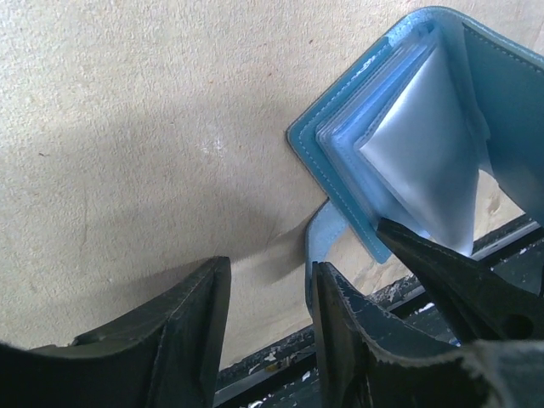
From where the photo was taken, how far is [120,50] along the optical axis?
0.346 ft

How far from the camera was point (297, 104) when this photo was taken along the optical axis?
5.50 inches

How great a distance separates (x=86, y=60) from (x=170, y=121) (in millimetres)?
28

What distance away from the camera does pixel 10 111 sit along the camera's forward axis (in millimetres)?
99

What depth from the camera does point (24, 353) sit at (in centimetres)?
4.0

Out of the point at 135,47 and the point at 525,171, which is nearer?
the point at 135,47

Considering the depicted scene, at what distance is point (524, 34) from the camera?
7.45 inches

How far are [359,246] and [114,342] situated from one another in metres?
0.145

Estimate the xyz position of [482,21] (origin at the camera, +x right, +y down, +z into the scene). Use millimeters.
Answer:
(101, -87, 170)

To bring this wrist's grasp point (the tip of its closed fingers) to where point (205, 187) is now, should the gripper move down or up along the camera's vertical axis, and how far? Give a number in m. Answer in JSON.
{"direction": "up", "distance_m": 0.031}

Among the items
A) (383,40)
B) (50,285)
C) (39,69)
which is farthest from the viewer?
(383,40)

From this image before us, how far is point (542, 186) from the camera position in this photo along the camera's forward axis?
135mm

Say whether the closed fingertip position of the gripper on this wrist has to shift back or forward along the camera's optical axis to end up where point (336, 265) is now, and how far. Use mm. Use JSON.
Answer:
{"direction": "forward", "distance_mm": 42}

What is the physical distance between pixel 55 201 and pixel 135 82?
43mm

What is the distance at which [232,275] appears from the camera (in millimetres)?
159

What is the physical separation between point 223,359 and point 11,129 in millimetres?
131

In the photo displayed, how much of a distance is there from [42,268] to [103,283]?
20 millimetres

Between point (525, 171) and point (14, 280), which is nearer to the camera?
point (14, 280)

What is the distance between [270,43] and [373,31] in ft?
0.152

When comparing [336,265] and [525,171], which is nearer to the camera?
[525,171]

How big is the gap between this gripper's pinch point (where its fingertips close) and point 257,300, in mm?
32

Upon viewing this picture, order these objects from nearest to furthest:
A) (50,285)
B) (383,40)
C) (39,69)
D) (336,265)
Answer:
(39,69), (50,285), (383,40), (336,265)

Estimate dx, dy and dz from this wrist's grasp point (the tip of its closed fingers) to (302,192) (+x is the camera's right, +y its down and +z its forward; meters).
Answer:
(0.014, -0.030, 0.010)

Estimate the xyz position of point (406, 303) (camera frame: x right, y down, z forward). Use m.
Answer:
(0.090, 0.067, 0.241)

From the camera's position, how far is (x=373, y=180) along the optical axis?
15.1cm

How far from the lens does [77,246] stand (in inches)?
4.79

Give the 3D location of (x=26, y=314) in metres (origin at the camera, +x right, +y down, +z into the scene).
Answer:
(-0.080, 0.036, 0.123)
